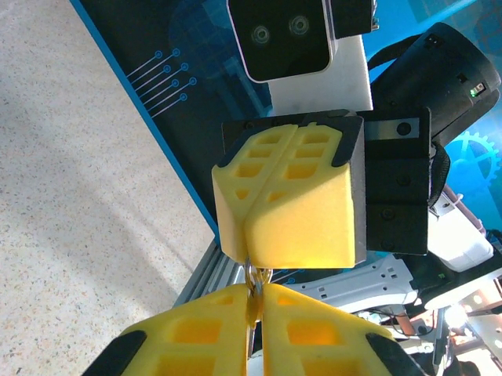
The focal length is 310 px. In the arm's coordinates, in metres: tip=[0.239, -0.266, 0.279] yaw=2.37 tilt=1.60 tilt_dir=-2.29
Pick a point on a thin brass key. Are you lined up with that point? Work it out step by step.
Thin brass key: pixel (254, 307)
Where the gripper would land, going straight down: (255, 299)
Offset right in the picture: about -0.003 m
Offset up in the picture: about -0.007 m
Picture right, in the arm's axes = (cos(yaw), sin(yaw)) = (cos(2.37), sin(2.37)) = (-0.717, 0.697)
Picture up, in the arm's axes = (-sin(yaw), cos(yaw)) = (-0.697, -0.717)
Move = offset right * picture right + offset up * picture up = -0.003 * (-0.717, 0.697) + (-0.007) * (-0.697, -0.717) = (0.007, 0.003) m
Goal = tip + move = (0.239, -0.266) + (0.007, 0.003) = (0.246, -0.263) m
Length of the move = sqrt(0.007^2 + 0.003^2) = 0.008 m
Lined up (within 0.02 m)? 0.008 < 0.02, so yes
